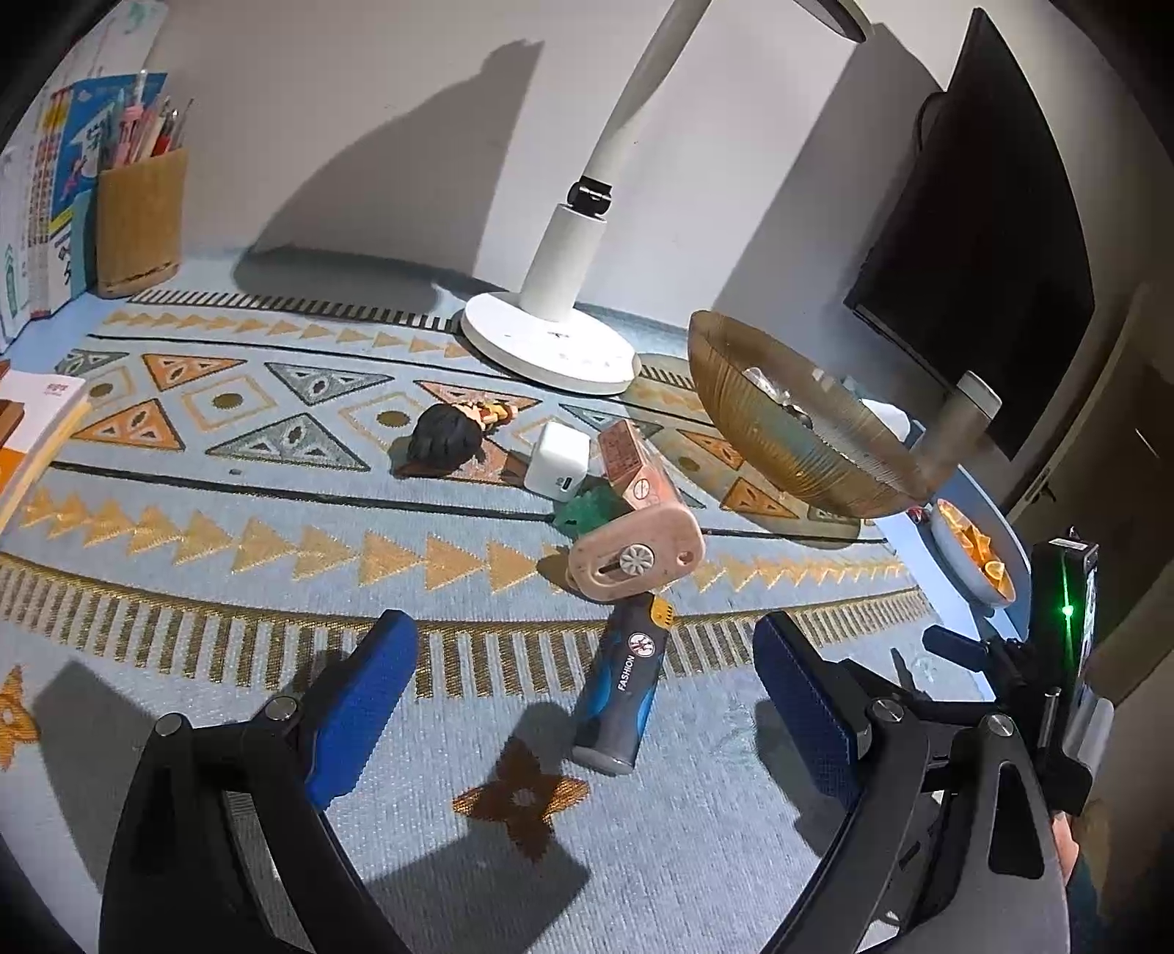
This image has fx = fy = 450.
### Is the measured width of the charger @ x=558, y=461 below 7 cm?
Yes.

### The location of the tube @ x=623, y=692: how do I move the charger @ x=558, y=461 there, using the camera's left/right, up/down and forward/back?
2.6 cm to the right / 8.5 cm down / 6.7 cm back.

